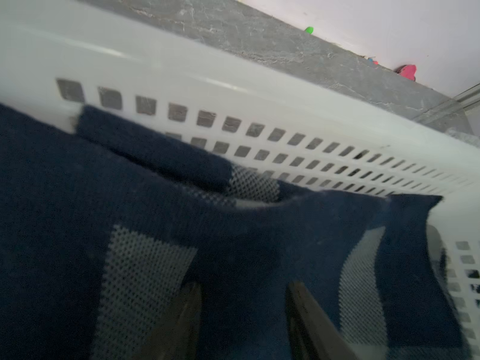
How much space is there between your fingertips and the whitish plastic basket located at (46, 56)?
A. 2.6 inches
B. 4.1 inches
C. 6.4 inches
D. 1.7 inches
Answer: B.
